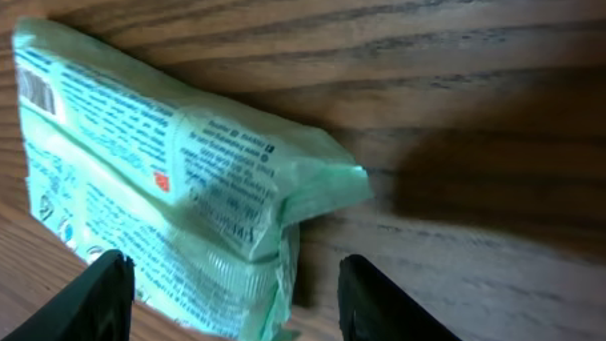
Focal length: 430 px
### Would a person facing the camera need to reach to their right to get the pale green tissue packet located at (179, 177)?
yes

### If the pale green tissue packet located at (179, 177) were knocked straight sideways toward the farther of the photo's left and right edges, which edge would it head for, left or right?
right

